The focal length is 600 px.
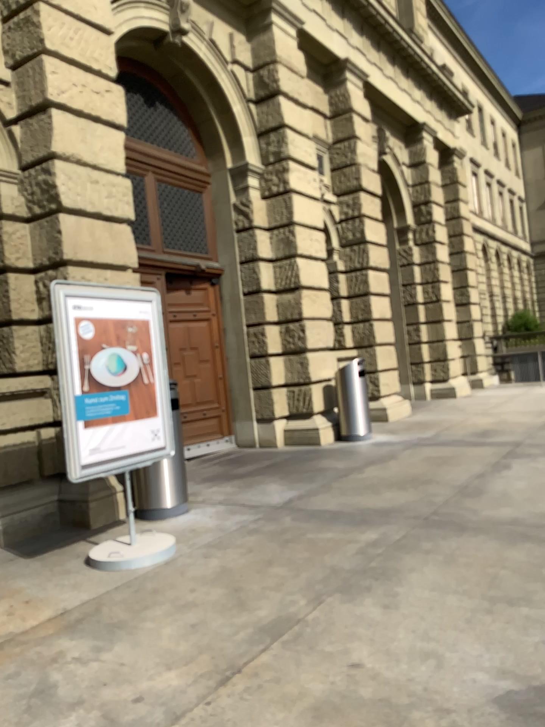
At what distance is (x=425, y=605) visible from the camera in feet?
10.2

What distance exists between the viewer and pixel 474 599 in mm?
3129

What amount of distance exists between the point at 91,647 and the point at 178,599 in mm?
641

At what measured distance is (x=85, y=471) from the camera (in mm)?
4285

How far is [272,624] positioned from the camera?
121 inches

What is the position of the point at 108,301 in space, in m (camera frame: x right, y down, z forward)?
(-1.24, -0.42, 4.54)

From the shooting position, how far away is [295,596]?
340 centimetres

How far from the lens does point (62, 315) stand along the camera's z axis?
13.7 feet

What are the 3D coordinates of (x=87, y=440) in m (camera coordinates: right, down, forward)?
(-1.32, 0.61, 4.29)

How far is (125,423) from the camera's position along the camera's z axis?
15.1 feet

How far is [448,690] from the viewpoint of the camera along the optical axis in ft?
7.76

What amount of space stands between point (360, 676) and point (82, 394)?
8.93 feet

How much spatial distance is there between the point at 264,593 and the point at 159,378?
6.86 ft

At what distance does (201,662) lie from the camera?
9.09 feet

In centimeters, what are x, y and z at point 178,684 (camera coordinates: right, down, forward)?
(-40, 143, 260)
